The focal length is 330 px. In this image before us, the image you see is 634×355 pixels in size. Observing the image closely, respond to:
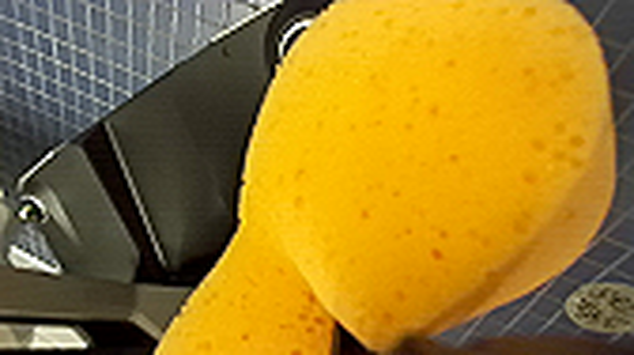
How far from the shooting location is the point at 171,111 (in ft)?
1.356

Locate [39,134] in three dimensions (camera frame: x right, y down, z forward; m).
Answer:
(-0.732, -0.126, 0.892)

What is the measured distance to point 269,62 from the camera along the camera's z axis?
0.947 feet

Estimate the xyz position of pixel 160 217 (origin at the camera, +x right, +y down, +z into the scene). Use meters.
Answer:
(-0.212, 0.053, 0.474)

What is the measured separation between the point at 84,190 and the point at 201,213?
0.623 feet

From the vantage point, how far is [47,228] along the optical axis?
1.780ft

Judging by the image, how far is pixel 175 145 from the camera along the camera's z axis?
16.70 inches

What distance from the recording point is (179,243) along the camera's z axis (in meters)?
0.472

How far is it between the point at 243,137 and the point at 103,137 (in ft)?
0.884

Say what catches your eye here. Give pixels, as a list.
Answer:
- orange sponge (424, 160)

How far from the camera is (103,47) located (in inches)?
27.33

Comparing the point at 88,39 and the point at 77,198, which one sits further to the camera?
the point at 88,39

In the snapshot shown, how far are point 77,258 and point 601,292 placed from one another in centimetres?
91.7

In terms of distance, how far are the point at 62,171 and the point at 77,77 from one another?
1.294 ft

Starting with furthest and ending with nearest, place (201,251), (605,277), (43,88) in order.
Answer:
(43,88) → (605,277) → (201,251)

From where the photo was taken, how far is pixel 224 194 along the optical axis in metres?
0.373

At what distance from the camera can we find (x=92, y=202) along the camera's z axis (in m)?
0.478

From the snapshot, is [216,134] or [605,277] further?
[605,277]
